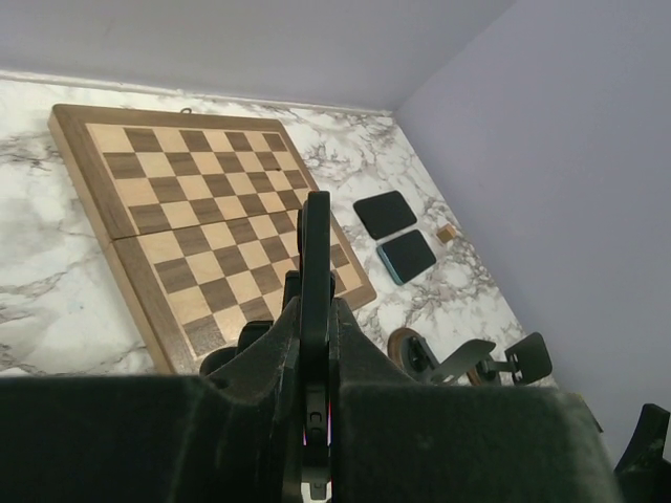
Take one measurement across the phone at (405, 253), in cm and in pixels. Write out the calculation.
Real size ≈ 7.0 cm
Edges: (396, 238), (418, 275)
Size in the image = √((418 − 396)² + (275 − 238)²) = 43 px
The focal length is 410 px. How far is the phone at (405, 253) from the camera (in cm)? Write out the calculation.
Depth = focal length × real size ÷ size in the image = 410 × 7.0 ÷ 43 = 66.7 cm
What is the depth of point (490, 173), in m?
0.867
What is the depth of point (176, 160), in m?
0.427
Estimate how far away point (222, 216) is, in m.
0.432
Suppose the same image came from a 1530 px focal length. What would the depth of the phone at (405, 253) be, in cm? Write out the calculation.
Depth = focal length × real size ÷ size in the image = 1530 × 7.0 ÷ 43 = 249.1 cm
